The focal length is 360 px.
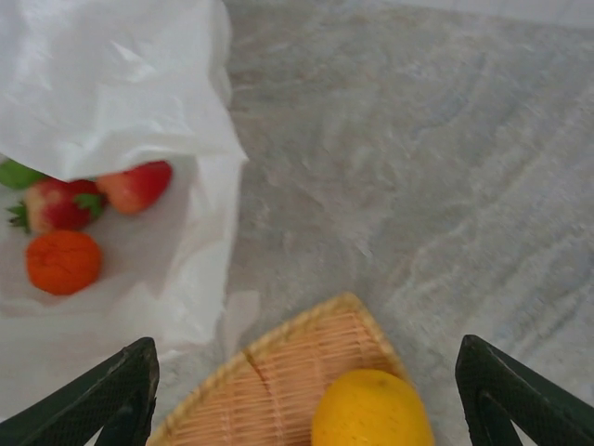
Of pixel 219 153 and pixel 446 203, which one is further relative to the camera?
pixel 446 203

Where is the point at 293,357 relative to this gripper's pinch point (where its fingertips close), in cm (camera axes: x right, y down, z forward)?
(-0.7, 7.3, 19.8)

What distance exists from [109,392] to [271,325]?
261 mm

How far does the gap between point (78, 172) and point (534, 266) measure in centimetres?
36.0

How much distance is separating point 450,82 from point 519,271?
235 millimetres

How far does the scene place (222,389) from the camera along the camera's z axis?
0.280 metres

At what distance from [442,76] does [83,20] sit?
39.4 centimetres

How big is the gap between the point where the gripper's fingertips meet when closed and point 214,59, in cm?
13.4

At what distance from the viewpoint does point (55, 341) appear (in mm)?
339

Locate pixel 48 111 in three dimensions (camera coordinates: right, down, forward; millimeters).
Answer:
(-113, -50, 161)

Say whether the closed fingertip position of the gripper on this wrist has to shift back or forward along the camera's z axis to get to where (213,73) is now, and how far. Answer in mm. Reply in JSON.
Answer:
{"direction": "forward", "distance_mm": 65}

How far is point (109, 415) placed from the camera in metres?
0.073

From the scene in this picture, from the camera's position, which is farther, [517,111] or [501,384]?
[517,111]

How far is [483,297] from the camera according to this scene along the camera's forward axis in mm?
320

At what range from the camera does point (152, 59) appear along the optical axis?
0.525 ft

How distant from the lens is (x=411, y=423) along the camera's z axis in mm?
215

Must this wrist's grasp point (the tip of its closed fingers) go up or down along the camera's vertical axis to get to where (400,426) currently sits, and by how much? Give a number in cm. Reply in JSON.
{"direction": "down", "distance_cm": 8.5}

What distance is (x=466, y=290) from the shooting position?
32.4 cm

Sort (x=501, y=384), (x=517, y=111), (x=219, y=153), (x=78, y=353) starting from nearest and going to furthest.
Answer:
(x=501, y=384)
(x=219, y=153)
(x=78, y=353)
(x=517, y=111)

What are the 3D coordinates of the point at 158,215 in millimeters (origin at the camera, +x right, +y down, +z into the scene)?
(-151, -9, 386)

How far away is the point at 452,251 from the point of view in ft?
1.116

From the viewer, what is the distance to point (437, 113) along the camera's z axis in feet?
1.342

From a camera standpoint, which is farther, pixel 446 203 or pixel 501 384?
pixel 446 203

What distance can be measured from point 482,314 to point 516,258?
0.064 m

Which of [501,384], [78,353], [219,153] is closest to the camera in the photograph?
[501,384]

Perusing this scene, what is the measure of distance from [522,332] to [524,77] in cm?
29.6

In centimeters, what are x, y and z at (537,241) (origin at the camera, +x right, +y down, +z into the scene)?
(22.2, 1.6, 33.6)
